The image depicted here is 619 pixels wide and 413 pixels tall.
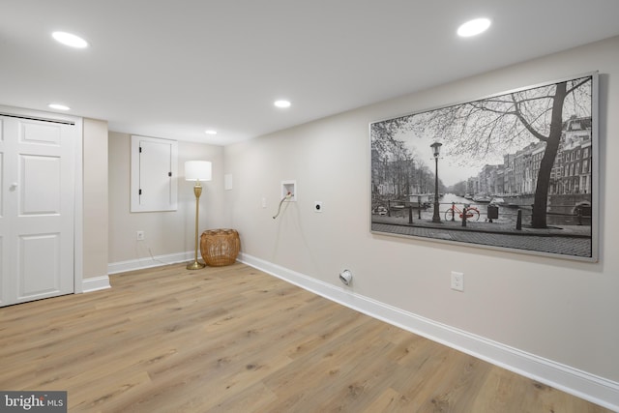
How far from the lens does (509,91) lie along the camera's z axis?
180cm

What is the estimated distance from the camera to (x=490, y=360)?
6.20 ft

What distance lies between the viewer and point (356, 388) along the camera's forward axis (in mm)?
1646

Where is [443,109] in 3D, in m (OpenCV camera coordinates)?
(1.06, -0.76, 2.12)

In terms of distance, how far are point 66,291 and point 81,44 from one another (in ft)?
9.11

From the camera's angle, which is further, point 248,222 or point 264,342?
point 248,222

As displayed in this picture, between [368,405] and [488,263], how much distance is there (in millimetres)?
1262

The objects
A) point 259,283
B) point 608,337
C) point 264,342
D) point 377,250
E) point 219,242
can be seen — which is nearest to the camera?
point 608,337

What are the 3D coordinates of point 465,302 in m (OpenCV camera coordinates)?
(1.18, 0.72, 2.04)

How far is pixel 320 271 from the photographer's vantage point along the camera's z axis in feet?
10.3

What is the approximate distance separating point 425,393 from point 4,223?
4016 mm

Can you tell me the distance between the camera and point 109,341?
212cm

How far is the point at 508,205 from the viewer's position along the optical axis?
1.82 metres

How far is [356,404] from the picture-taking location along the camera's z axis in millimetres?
1518

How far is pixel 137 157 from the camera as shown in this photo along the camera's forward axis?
4.00 meters

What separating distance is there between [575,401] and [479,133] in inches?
67.2

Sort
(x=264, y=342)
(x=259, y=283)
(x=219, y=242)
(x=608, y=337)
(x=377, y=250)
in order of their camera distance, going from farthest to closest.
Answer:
1. (x=219, y=242)
2. (x=259, y=283)
3. (x=377, y=250)
4. (x=264, y=342)
5. (x=608, y=337)

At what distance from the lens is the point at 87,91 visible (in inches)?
90.2

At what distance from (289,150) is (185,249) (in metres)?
2.55

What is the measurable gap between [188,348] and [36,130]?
2.85 m

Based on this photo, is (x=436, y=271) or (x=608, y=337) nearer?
(x=608, y=337)

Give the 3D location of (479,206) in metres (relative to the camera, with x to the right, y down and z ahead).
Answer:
(1.23, 0.00, 1.96)
